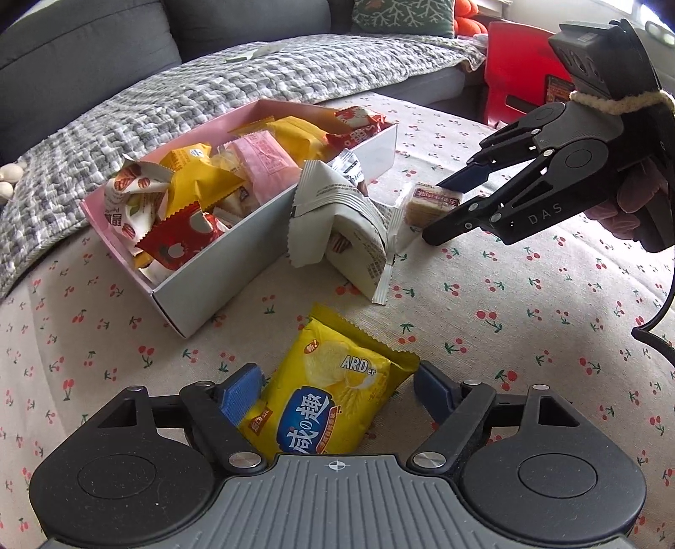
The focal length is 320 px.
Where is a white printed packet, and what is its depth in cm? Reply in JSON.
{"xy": [341, 220], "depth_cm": 16.5}
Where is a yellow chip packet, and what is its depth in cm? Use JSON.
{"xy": [329, 397], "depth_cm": 13.1}
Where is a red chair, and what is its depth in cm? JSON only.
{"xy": [518, 72], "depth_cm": 45.7}
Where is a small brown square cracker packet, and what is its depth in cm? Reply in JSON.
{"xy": [427, 203], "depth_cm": 21.9}
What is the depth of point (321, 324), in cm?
15.2
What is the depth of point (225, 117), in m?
0.315
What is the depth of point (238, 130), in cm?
28.8
